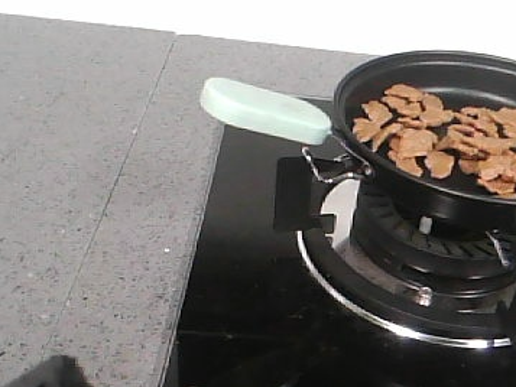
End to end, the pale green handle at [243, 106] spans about 6.2 centimetres.
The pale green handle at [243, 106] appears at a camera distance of 31.1 centimetres.
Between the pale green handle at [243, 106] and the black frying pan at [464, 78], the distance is 19.5 centimetres.
